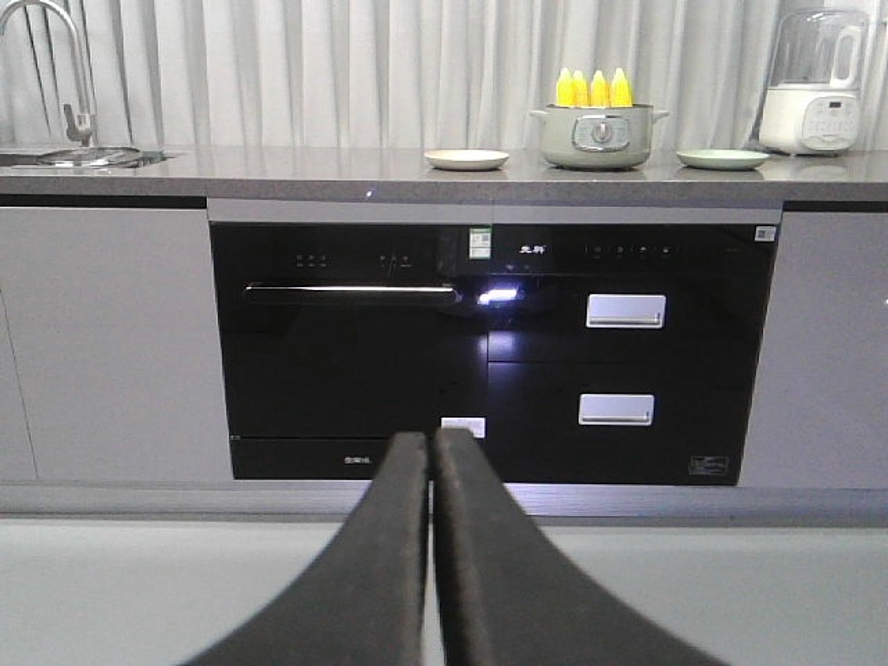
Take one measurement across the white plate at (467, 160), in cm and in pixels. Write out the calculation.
Physical size ≈ 17.2 cm
Endpoints: (428, 160), (505, 160)
Size in pixels = 505 - 428 = 77 px
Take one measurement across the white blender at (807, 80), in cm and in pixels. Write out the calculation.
Physical size ≈ 22.1 cm
Endpoints: (770, 78), (858, 84)
Size in pixels = √((858 - 770)² + (84 - 78)²) = 88 px
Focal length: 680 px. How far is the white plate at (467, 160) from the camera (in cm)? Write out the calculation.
Depth = focal length · physical size / size in pixels = 680 · 17.2 / 77 = 151.9 cm
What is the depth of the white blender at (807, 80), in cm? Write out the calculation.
Depth = focal length · physical size / size in pixels = 680 · 22.1 / 88 = 170.8 cm
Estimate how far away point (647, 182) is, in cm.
137.0
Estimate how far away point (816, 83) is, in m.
1.78
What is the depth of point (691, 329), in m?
1.49
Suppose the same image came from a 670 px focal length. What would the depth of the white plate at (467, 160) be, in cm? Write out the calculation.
Depth = focal length · physical size / size in pixels = 670 · 17.2 / 77 = 149.7 cm
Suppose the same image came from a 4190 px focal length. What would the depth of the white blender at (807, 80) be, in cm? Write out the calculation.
Depth = focal length · physical size / size in pixels = 4190 · 22.1 / 88 = 1052.3 cm
